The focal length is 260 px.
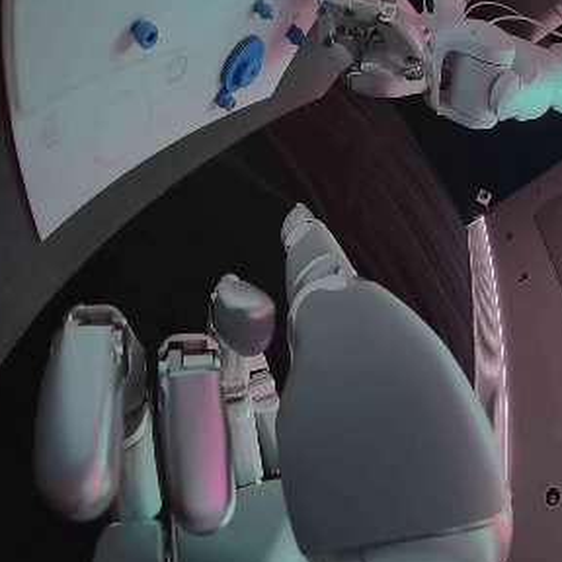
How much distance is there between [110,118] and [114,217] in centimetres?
13.9

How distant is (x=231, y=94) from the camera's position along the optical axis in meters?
0.30

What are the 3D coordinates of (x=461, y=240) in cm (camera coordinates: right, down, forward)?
(172.5, -36.0, 216.8)

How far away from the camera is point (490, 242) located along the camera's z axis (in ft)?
6.72

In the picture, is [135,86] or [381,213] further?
[381,213]

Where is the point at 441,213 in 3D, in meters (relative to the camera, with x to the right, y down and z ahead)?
(1.423, -0.524, 2.069)

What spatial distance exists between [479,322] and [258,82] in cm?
203.4

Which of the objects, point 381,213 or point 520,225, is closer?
point 381,213

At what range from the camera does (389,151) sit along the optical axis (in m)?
1.84

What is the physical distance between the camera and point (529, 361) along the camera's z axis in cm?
110.7

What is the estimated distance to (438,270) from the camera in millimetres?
1636

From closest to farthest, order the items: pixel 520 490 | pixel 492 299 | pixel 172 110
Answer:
pixel 172 110 < pixel 520 490 < pixel 492 299

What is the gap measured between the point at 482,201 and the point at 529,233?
68.4 centimetres

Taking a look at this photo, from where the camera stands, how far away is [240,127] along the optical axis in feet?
1.47

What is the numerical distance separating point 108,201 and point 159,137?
80 mm

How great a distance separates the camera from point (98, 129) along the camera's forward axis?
16.9 cm

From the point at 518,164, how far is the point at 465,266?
1.26m

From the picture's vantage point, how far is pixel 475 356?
1.48 meters

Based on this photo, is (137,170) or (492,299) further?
(492,299)

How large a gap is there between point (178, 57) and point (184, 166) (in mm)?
192

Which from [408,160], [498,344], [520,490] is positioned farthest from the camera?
[408,160]

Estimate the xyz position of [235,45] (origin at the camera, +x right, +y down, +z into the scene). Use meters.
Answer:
(-0.052, -0.204, 0.246)

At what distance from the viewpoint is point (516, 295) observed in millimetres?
1471
